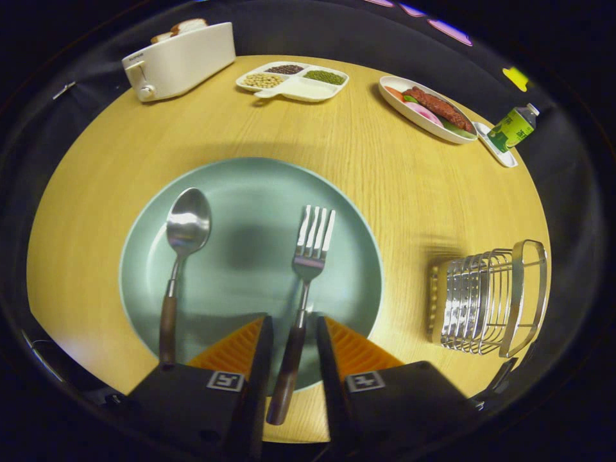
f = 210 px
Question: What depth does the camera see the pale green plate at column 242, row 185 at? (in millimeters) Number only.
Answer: 170

